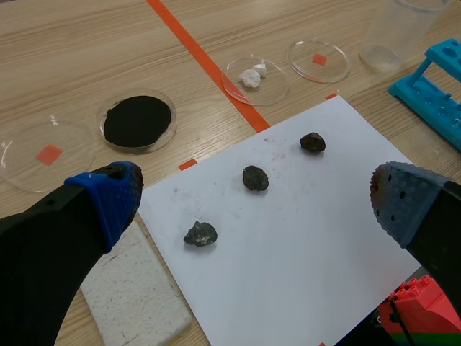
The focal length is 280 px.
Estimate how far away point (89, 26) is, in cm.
40.4
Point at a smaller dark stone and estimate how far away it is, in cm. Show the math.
Pixel: (202, 234)
Endpoints: (188, 231), (217, 237)
Span in pixels = √((217 − 188)² + (237 − 231)²) = 30 px
Actual span ≈ 2.6 cm
Distance from the camera = focal length × actual span ÷ span in pixels = 280 × 2.6 ÷ 30 = 24.3 cm
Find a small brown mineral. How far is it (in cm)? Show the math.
Pixel: (255, 178)
Endpoints: (243, 178), (267, 178)
Span in pixels = 267 − 243 = 24 px
Actual span ≈ 2.5 cm
Distance from the camera = focal length × actual span ÷ span in pixels = 280 × 2.5 ÷ 24 = 29.2 cm
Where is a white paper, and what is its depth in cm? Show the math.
Pixel: (301, 262)
Endpoints: (250, 139), (347, 333)
Span in pixels = √((347 − 250)² + (333 − 139)²) = 217 px
Actual span ≈ 21.2 cm
Distance from the camera = focal length × actual span ÷ span in pixels = 280 × 21.2 ÷ 217 = 27.4 cm
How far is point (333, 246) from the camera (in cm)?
27.3
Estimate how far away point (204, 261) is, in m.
0.253
